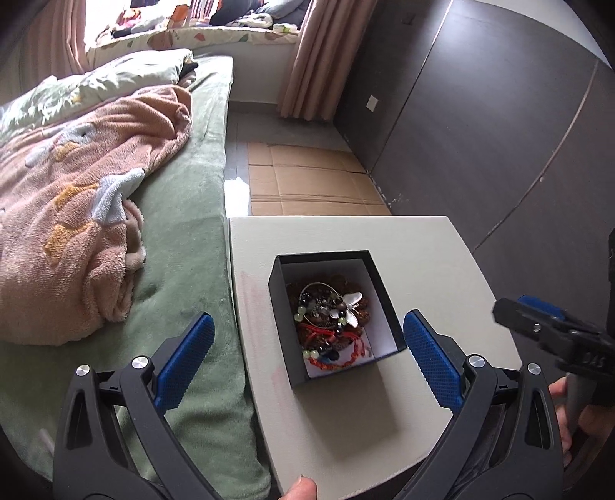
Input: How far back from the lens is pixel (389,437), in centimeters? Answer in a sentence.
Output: Looking through the camera, pixel (389,437) is about 18.1 cm away.
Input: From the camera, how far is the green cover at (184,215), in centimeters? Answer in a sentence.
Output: The depth at the green cover at (184,215) is 29.7 cm.
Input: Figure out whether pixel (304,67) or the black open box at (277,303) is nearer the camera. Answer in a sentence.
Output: Depth-wise, of the black open box at (277,303) and pixel (304,67), the nearer is the black open box at (277,303).
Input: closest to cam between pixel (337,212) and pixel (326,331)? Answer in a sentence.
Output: Pixel (337,212) and pixel (326,331) differ in depth, and the closer of them is pixel (326,331).
